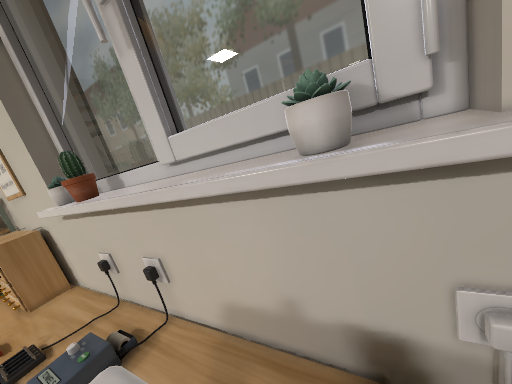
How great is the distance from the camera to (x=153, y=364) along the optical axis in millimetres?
541

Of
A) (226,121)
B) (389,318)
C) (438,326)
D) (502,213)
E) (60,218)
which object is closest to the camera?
(502,213)

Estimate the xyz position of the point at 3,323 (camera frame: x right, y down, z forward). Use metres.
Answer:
(-1.104, 0.575, 0.944)

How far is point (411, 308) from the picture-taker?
1.046ft

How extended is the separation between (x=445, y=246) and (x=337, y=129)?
20.0 cm

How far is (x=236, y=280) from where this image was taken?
492 millimetres

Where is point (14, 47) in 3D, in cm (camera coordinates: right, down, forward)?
(-87.4, -52.3, 78.1)

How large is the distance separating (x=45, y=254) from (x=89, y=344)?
2.443ft

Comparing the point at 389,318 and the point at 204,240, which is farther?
the point at 204,240

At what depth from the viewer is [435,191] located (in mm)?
255

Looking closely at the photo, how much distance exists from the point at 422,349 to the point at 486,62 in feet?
1.293

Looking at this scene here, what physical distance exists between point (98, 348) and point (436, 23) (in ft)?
2.912

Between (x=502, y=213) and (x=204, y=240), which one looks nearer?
(x=502, y=213)

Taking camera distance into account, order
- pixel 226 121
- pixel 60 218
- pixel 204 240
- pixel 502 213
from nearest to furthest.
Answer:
pixel 502 213 < pixel 226 121 < pixel 204 240 < pixel 60 218

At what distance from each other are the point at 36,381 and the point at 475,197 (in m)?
0.900

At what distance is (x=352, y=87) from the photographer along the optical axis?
31.1 centimetres

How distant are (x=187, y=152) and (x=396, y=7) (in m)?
0.436

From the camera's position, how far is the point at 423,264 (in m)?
0.290

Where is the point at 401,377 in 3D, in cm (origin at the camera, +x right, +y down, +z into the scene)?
(24.9, 31.8, 37.0)

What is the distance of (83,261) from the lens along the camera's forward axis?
959 millimetres

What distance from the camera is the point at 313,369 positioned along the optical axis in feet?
1.407

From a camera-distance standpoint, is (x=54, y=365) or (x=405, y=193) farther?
(x=54, y=365)

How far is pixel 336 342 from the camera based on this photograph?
41.3cm
